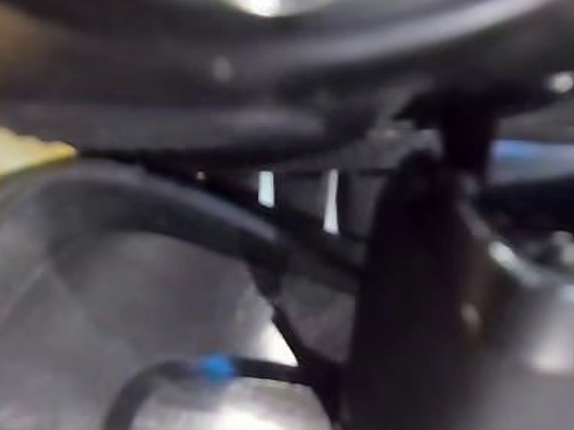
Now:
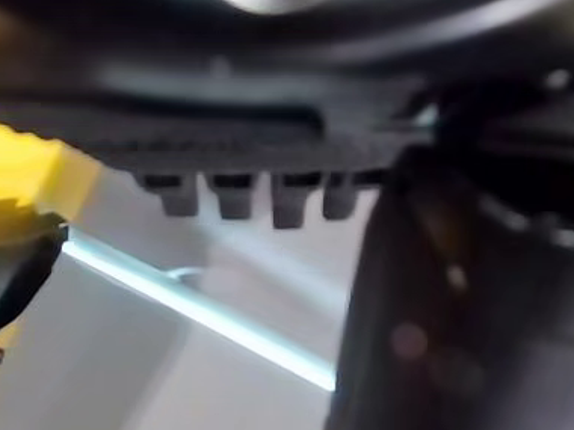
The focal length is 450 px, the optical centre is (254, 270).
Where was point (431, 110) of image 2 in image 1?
moved
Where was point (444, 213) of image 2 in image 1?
on the gripper
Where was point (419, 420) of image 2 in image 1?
on the gripper
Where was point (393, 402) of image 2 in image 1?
on the gripper
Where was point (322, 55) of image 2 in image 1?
moved
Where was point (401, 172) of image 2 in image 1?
on the gripper
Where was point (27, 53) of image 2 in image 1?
on the gripper
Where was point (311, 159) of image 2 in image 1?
on the gripper
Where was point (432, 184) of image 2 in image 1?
on the gripper
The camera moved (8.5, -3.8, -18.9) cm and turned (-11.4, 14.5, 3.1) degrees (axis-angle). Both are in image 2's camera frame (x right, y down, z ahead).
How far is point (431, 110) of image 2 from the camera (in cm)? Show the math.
Same point in image 1: it moved, so can't triangulate
Depth by eye ≈ 5.5 cm
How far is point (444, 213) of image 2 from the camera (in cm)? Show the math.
Same point in image 1: it moves with the camera, so can't triangulate
Depth by eye ≈ 5.0 cm
